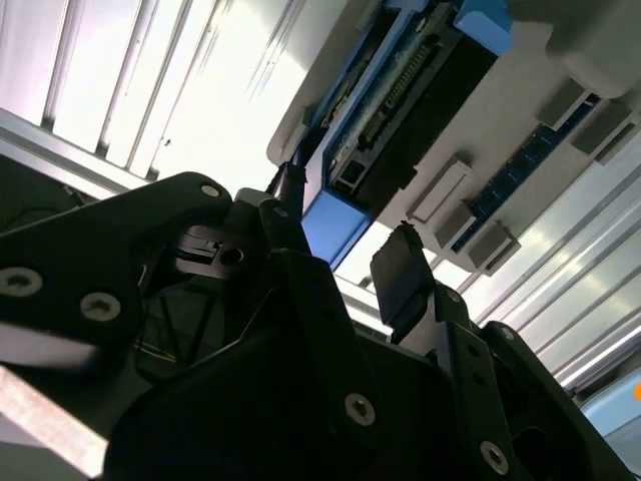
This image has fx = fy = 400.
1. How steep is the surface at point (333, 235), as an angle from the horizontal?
2 deg
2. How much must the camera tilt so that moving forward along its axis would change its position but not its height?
59 deg
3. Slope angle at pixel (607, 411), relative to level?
3 deg
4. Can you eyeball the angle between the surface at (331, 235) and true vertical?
88 deg
